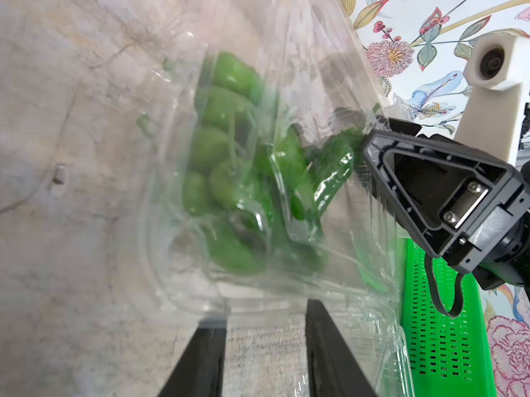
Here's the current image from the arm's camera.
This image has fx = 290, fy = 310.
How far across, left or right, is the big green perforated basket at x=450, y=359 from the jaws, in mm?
I'd say 222 mm right.
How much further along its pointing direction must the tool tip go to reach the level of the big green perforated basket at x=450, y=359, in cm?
The big green perforated basket at x=450, y=359: 14.2 cm.
